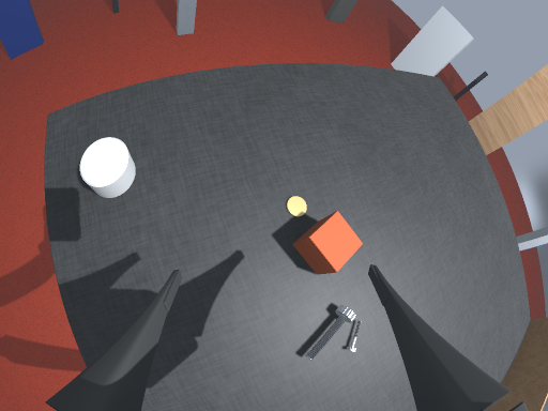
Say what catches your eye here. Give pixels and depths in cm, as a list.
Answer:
- cube (328, 244): 18.7 cm
- bolt (344, 316): 19.7 cm
- cylinder (107, 167): 16.2 cm
- coin (297, 206): 22.9 cm

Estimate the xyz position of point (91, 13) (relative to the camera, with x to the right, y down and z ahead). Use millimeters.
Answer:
(-1654, -1742, 1270)

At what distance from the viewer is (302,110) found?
27.2 cm

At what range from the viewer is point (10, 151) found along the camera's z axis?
822 millimetres

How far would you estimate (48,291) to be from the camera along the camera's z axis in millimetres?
747

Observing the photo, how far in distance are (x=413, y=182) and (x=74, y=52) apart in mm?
2163

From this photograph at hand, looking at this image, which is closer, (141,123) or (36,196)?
(141,123)

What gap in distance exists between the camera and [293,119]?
26.3 cm

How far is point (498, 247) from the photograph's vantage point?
335mm

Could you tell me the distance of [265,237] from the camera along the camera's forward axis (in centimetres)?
21.3

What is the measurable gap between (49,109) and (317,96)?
1662 millimetres

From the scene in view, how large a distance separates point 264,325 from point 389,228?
0.172 m

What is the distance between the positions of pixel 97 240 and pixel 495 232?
24.19 inches

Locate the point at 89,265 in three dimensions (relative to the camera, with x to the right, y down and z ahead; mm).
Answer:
(-155, 51, 160)

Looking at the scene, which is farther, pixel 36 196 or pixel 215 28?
pixel 215 28

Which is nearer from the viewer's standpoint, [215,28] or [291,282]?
[291,282]

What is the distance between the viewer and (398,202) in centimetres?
27.3

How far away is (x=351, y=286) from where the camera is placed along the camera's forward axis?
0.222 m
